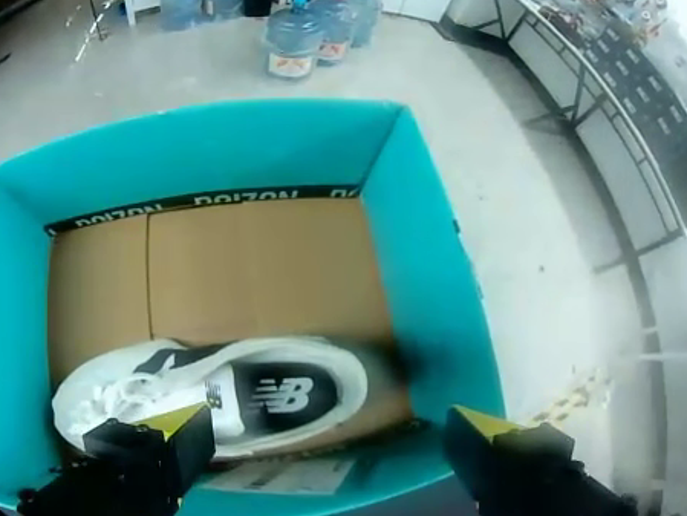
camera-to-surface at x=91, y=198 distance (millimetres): 258
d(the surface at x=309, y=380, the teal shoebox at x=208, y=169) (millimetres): 216
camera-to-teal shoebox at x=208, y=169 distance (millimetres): 285
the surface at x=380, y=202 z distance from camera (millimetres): 341
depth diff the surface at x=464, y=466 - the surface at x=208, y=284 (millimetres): -233
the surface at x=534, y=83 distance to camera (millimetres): 2244
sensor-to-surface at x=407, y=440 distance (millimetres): 251
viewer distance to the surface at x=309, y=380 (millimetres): 257
